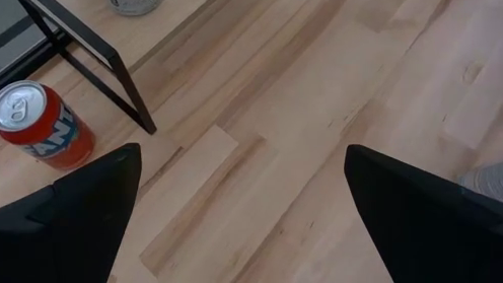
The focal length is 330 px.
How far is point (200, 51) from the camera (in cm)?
47.9
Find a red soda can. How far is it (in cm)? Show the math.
Pixel: (42, 126)
Endpoints: (26, 153), (59, 97)
Size in pixels = √((59 − 26)² + (153 − 97)²) = 65 px
Physical size ≈ 6.5 cm
Distance from the camera = focal length × physical size ÷ size in pixels = 330 × 6.5 ÷ 65 = 33.0 cm
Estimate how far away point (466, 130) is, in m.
0.416
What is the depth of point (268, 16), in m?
0.505
